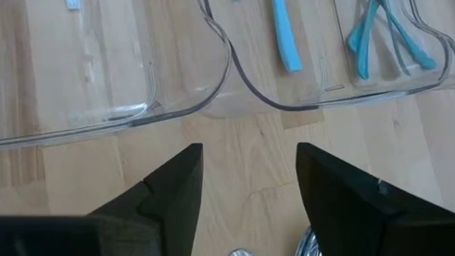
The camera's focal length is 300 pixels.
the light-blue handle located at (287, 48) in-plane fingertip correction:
right 51 millimetres, then up 4 millimetres
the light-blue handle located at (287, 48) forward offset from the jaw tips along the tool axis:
183 millimetres
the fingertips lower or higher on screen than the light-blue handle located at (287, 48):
lower
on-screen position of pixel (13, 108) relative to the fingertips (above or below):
above
